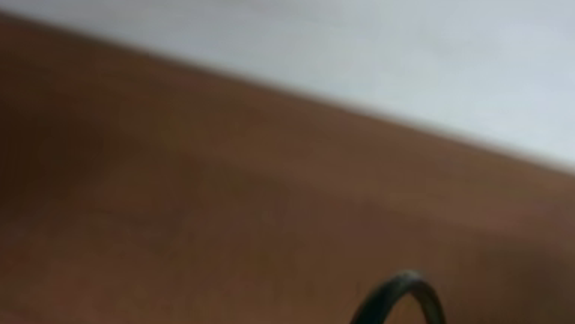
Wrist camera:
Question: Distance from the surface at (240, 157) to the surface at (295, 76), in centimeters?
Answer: 14.1

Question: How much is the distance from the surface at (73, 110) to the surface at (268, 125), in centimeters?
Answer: 24.7

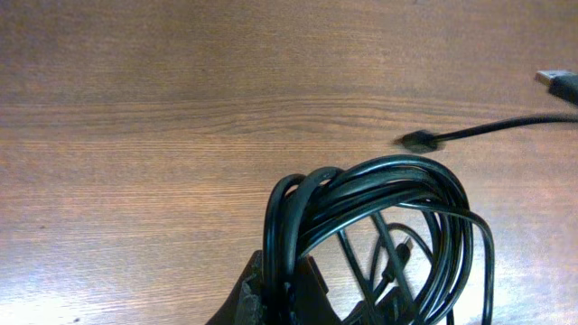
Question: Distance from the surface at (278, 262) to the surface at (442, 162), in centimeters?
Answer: 32.5

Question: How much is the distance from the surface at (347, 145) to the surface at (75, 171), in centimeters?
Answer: 27.8

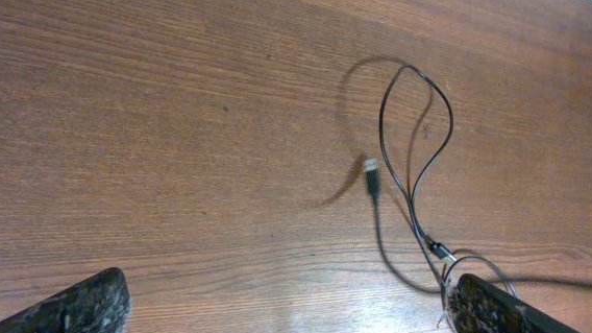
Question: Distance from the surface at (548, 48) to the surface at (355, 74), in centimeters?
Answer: 35.8

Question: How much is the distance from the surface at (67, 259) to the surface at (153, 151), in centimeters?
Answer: 9.9

